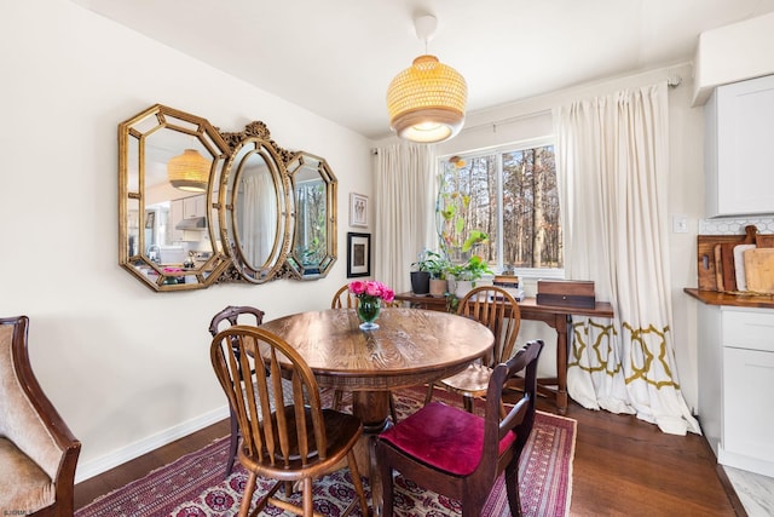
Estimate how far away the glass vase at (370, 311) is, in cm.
173.0
